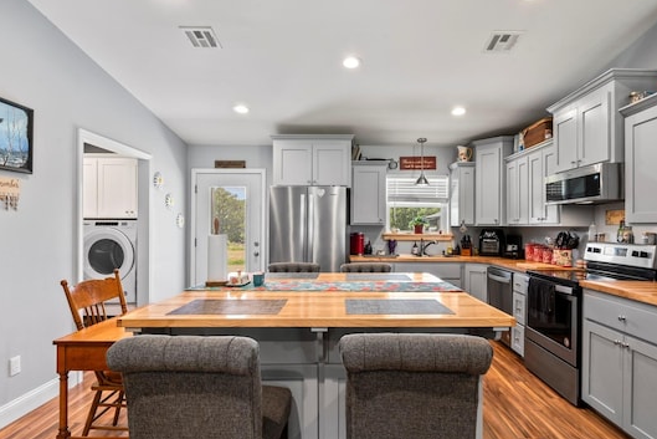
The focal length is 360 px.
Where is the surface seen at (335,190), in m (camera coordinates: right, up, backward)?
(0.10, 0.35, -4.55)

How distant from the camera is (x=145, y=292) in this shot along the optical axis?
4390 mm

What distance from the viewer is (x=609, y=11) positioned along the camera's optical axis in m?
2.45

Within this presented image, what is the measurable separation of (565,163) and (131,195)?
15.5ft

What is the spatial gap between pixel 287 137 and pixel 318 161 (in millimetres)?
501

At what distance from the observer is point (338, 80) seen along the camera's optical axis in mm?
3509

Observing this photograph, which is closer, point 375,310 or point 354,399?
point 354,399

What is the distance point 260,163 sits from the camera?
5496 mm

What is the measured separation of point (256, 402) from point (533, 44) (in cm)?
315

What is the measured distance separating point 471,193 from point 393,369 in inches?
169

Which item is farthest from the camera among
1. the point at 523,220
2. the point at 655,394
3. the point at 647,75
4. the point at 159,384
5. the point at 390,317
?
the point at 523,220

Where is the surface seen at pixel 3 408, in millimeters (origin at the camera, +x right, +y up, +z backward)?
(-2092, -1224, -2417)

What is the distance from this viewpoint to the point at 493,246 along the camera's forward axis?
480 cm

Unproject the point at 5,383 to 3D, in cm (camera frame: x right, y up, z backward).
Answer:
(-210, -108, -246)

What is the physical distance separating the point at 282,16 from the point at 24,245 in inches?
95.4

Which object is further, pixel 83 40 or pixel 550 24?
pixel 83 40

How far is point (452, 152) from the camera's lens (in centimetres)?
530

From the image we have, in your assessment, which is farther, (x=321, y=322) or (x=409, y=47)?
(x=409, y=47)

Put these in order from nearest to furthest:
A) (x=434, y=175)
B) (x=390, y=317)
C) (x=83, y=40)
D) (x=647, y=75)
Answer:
(x=390, y=317) < (x=647, y=75) < (x=83, y=40) < (x=434, y=175)

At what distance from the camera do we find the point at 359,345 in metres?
1.05

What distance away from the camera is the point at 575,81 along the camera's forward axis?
3.36 meters

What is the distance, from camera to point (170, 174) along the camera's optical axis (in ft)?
16.4

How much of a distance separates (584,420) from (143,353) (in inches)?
109
